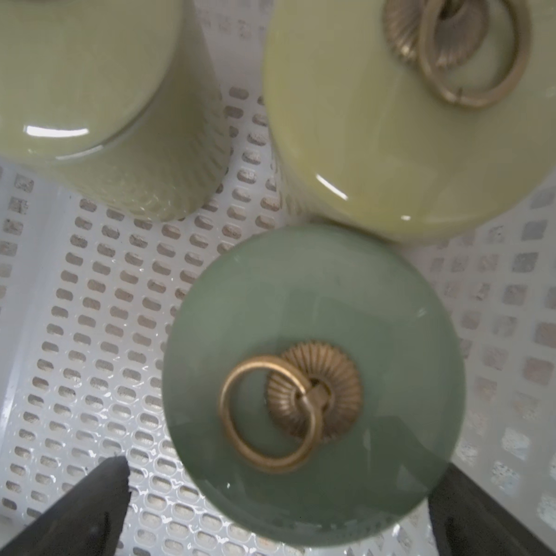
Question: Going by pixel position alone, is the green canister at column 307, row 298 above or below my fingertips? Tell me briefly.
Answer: The green canister at column 307, row 298 appears above the fingertips in the photo.

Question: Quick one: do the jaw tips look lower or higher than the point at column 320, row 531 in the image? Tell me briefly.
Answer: The jaw tips are higher in the image.

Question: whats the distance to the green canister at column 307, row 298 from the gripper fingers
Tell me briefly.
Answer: Roughly 5.2 cm.

